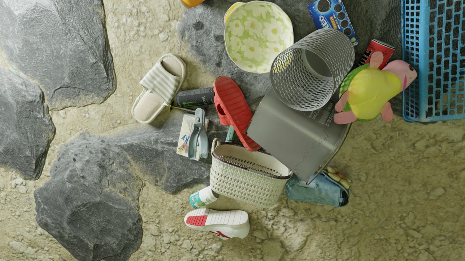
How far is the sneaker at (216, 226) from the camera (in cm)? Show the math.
Edge pixels: (184, 222), (249, 225)
Real size across the view ≈ 23.3 cm
Size in pixels = √((249 - 184)² + (225 - 222)²) = 65 px
Focal length ≈ 330 px
Distance = focal length · real size / size in pixels = 330 · 23.3 / 65 = 118.3 cm
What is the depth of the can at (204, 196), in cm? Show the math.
Edge pixels: (191, 205), (217, 193)
Real size across the view ≈ 10.1 cm
Size in pixels = √((217 - 191)² + (205 - 193)²) = 29 px
Distance = focal length · real size / size in pixels = 330 · 10.1 / 29 = 114.9 cm
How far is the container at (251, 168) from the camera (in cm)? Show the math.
Edge pixels: (211, 150), (292, 174)
Real size across the view ≈ 25.3 cm
Size in pixels = √((292 - 211)² + (174 - 150)²) = 84 px
Distance = focal length · real size / size in pixels = 330 · 25.3 / 84 = 99.4 cm
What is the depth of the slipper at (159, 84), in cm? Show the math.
Edge pixels: (182, 60), (133, 117)
Real size across the view ≈ 24.1 cm
Size in pixels = √((182 - 133)² + (117 - 60)²) = 75 px
Distance = focal length · real size / size in pixels = 330 · 24.1 / 75 = 106.0 cm
